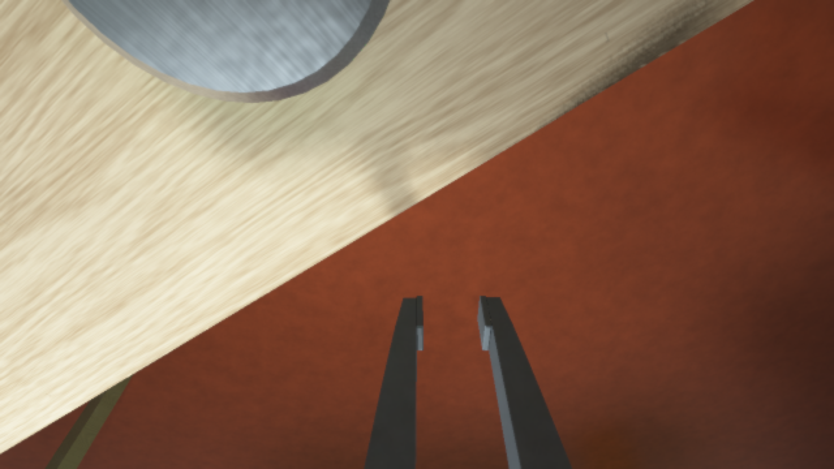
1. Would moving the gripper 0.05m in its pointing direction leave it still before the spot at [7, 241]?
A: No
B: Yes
A
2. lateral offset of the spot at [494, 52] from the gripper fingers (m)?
right 0.013m
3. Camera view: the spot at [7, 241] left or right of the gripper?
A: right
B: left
B
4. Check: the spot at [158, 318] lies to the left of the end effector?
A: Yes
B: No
A
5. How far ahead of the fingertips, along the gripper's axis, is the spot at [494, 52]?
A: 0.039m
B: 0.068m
A
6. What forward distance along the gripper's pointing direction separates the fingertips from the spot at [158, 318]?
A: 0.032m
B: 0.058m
A
